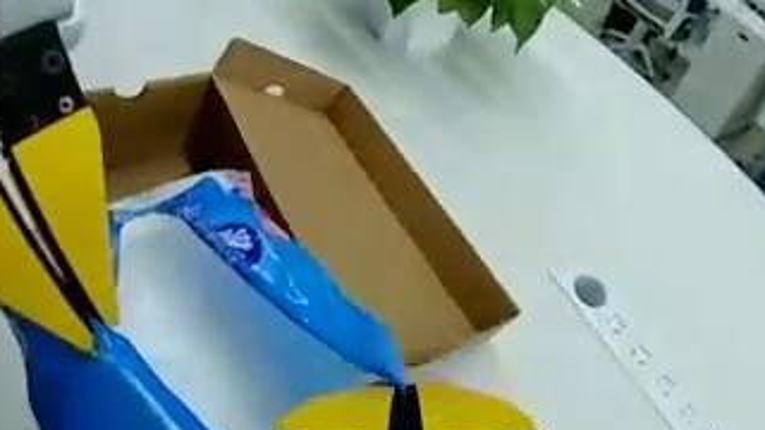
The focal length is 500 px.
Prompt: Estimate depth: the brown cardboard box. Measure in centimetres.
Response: approximately 44 centimeters

